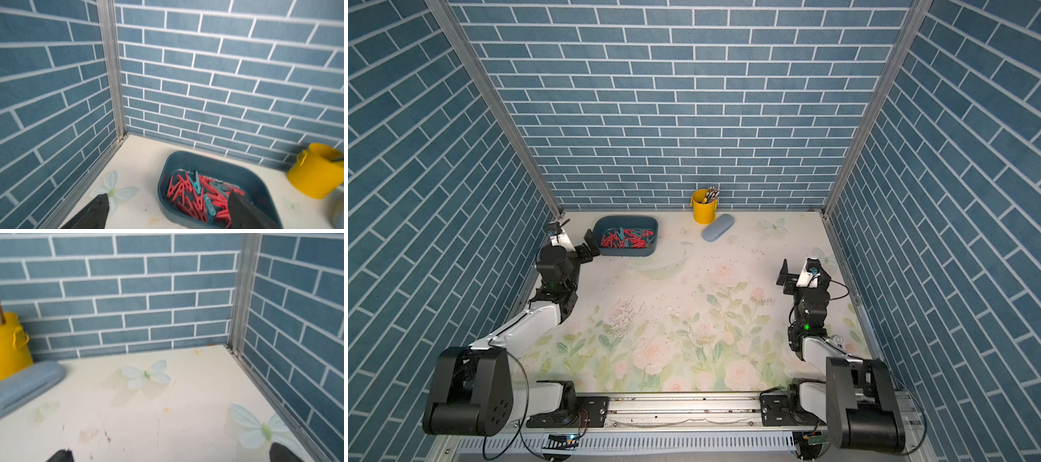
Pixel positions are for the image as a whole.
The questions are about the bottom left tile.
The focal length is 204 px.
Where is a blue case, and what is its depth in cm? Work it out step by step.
Pixel: (12, 392)
Opposite edges: (5, 379), (20, 407)
Size in pixels = √((20 - 5)² + (407 - 379)²) = 32 px
Physical size ≈ 5.7 cm
Distance = focal length × physical size / size in pixels = 204 × 5.7 / 32 = 36.3 cm
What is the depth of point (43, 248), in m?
0.424
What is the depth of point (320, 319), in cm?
32.8
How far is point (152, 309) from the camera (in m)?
0.517
